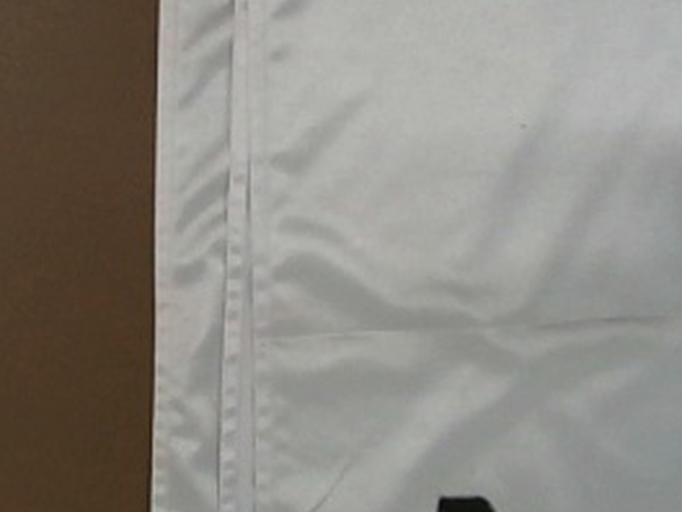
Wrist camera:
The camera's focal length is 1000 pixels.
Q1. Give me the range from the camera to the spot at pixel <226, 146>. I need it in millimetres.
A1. roughly 587 mm

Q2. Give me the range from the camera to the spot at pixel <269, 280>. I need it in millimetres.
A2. roughly 605 mm

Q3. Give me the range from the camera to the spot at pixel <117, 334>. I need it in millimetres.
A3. roughly 601 mm

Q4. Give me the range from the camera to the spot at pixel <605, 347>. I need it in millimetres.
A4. roughly 638 mm

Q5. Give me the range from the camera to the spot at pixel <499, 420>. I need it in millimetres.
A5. roughly 639 mm

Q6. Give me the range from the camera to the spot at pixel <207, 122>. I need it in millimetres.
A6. roughly 584 mm

